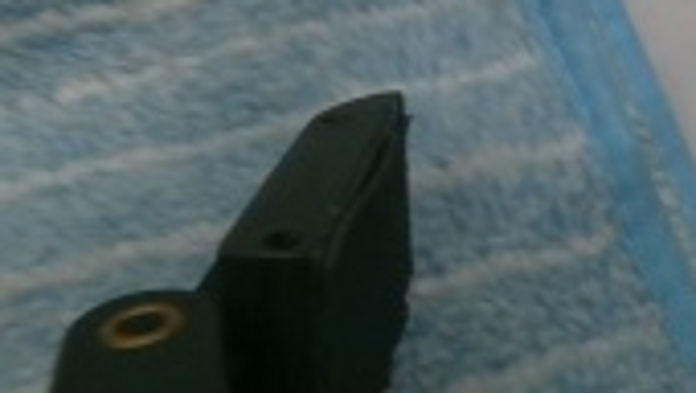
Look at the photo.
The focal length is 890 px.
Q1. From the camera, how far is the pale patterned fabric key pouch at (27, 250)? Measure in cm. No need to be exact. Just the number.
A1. Not found

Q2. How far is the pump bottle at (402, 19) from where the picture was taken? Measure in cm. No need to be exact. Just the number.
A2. Not in frame

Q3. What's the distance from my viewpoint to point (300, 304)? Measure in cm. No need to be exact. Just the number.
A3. 7

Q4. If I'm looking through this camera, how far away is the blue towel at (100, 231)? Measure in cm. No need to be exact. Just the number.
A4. 12

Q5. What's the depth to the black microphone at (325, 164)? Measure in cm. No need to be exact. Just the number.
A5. Not found

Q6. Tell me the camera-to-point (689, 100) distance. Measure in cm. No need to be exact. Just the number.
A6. 14

